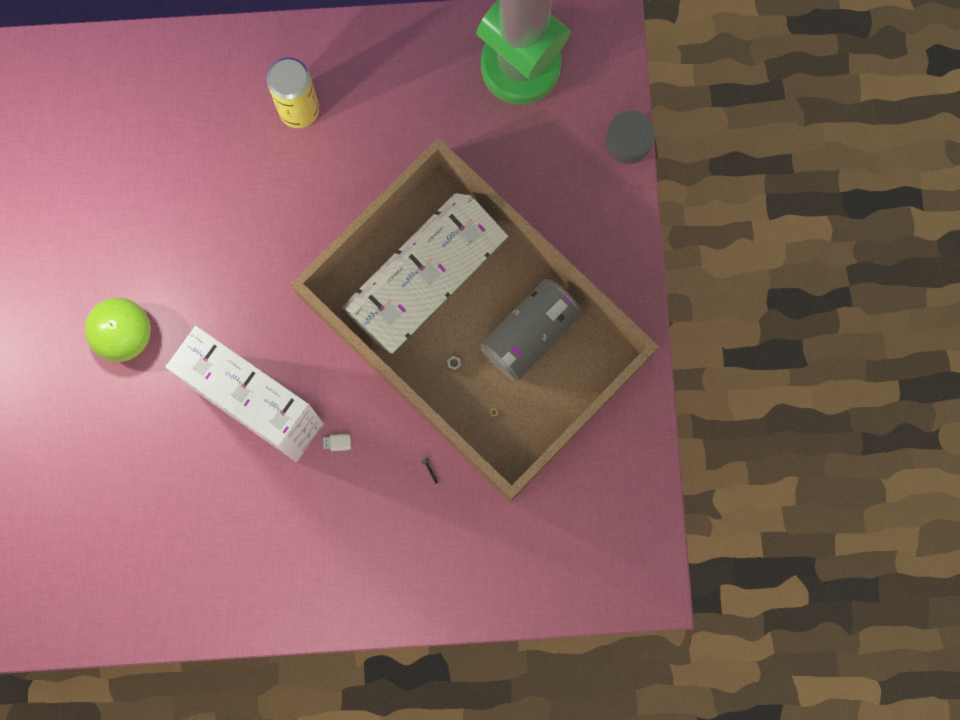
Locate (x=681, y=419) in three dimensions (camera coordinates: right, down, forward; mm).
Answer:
(333, 98, 2841)

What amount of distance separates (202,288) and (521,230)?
1.363ft

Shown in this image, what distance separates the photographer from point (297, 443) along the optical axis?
2.073 metres

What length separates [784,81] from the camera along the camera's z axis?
9.608 feet

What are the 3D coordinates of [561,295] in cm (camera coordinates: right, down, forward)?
(10.1, -8.0, 212.4)

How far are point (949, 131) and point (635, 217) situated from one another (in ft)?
3.107

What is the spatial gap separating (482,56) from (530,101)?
8.4cm

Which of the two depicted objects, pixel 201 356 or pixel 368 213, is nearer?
pixel 201 356

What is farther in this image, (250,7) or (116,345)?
(250,7)

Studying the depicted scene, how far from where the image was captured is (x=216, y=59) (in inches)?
88.19

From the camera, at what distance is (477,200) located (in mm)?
2209

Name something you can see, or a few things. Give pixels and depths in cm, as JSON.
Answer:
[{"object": "plug", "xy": [337, 442], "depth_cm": 215.6}]

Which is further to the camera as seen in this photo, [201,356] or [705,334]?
[705,334]

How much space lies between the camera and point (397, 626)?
2131 millimetres

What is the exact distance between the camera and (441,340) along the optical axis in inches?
85.90

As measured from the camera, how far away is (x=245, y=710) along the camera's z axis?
276.8cm

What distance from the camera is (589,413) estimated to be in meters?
2.096

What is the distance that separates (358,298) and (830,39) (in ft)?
3.940
